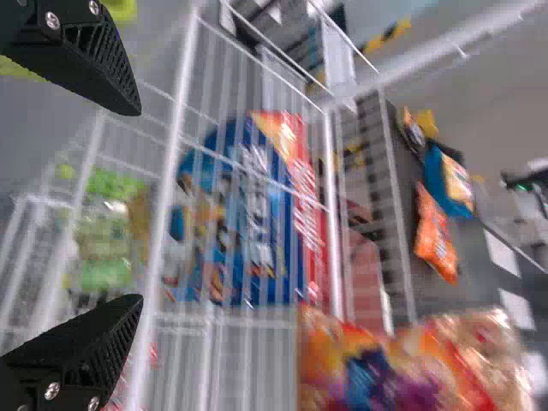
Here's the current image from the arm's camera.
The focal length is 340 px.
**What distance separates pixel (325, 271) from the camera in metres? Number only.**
0.453

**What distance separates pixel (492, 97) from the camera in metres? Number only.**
1.428

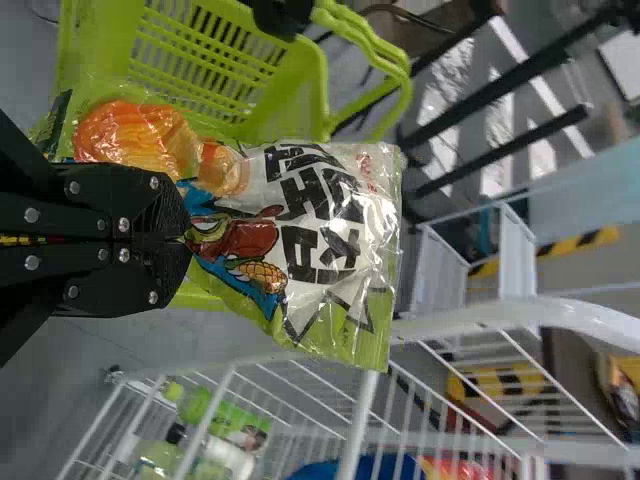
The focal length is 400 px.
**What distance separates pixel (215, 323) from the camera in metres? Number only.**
1.238

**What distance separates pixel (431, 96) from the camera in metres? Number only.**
2.735

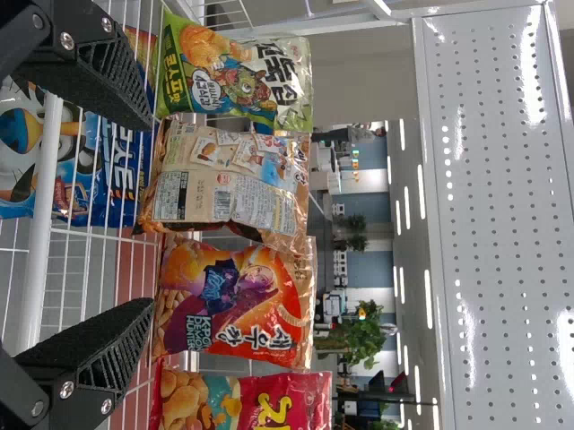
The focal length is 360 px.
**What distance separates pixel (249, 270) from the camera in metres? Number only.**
0.422

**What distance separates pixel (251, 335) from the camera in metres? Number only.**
0.409

